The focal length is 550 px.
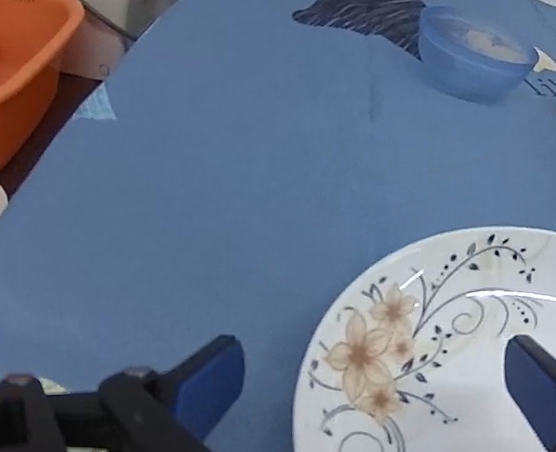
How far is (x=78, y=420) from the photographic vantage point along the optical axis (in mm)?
93

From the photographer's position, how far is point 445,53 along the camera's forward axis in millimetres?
369

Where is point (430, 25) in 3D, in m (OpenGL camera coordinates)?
(0.115, 0.158, -0.395)

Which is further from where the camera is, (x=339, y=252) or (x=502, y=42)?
(x=502, y=42)

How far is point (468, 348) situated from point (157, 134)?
19.9 centimetres

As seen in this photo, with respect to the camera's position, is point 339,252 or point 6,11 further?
point 6,11

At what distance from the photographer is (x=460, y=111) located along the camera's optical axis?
37.6 centimetres

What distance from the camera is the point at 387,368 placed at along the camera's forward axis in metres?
0.17

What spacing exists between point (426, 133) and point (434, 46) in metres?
0.08

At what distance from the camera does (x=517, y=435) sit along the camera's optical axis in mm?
166

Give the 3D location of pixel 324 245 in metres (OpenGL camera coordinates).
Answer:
(0.021, -0.009, -0.253)

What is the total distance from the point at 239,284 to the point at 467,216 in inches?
5.36

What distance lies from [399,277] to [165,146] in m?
0.16

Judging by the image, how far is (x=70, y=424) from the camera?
0.305ft

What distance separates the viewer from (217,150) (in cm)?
29.2

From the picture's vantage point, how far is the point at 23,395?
0.294ft

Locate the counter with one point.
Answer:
[250, 180]

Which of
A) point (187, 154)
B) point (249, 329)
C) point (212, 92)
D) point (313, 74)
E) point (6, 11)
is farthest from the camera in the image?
point (6, 11)
